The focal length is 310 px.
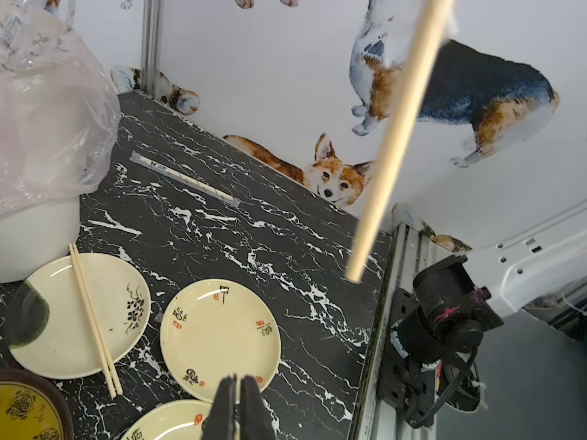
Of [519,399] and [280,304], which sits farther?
[519,399]

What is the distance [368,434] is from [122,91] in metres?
0.833

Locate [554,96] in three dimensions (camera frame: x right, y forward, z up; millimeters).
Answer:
(391, 553, 177)

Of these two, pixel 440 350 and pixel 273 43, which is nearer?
pixel 440 350

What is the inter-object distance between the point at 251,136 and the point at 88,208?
435mm

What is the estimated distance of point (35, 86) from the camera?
214 millimetres

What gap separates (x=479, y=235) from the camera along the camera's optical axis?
69.5 centimetres

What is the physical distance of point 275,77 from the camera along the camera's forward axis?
2.257 feet

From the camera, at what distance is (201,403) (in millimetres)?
311

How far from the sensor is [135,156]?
0.559 metres

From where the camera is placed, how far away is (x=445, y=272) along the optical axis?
415 mm

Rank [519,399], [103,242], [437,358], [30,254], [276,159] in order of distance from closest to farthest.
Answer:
[30,254], [103,242], [437,358], [519,399], [276,159]

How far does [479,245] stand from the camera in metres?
0.703

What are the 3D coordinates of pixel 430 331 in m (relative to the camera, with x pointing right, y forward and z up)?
(0.168, 0.434, -0.132)

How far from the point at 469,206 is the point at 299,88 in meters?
0.404

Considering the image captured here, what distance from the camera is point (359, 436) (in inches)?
14.87

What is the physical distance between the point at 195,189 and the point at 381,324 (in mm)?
377
